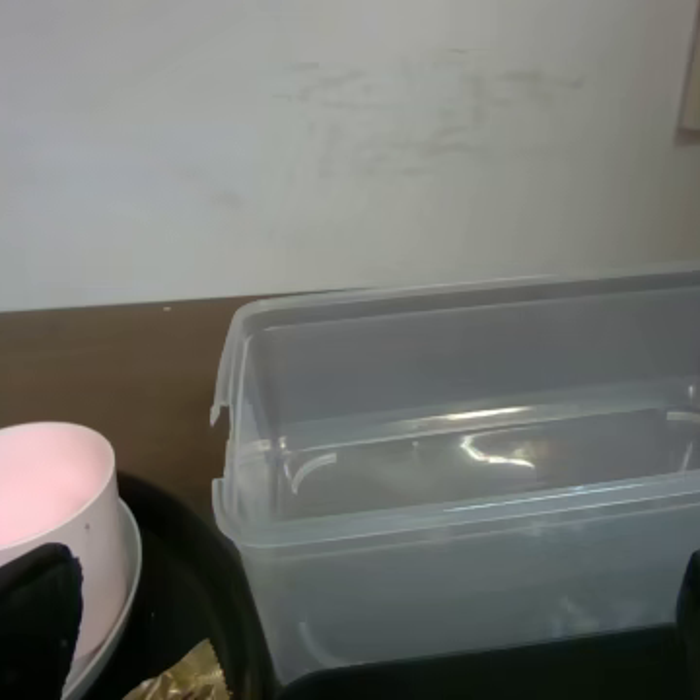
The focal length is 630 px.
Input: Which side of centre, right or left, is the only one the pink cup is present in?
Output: left
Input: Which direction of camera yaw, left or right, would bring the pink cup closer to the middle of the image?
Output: left
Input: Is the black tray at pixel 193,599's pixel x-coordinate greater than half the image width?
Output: no
